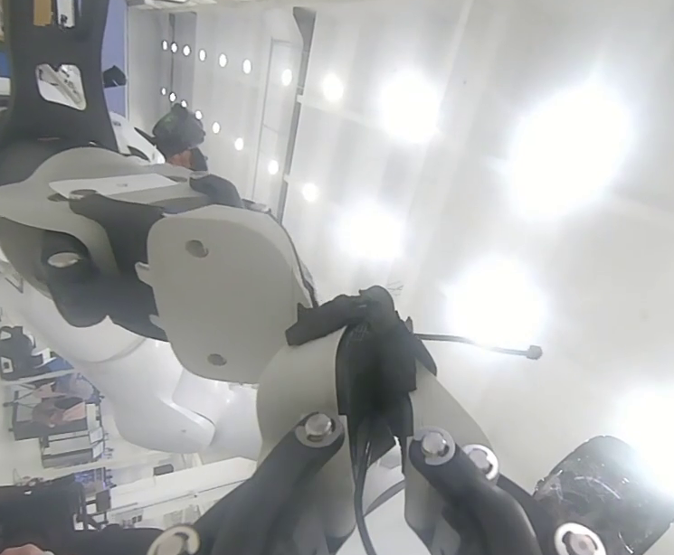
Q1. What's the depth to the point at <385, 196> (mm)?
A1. Approx. 5203 mm.

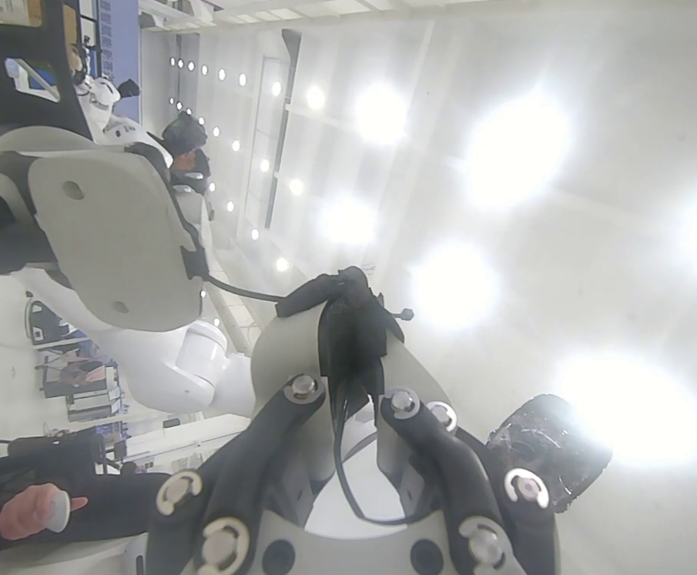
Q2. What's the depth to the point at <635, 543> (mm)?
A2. Approx. 3526 mm.

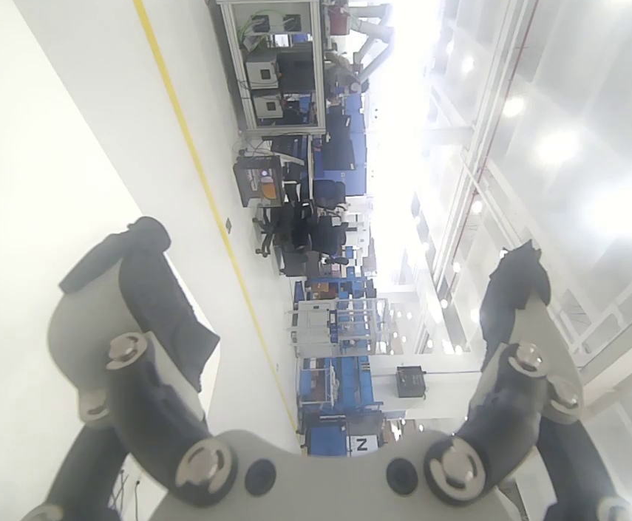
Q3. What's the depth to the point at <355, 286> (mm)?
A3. Approx. 7099 mm.

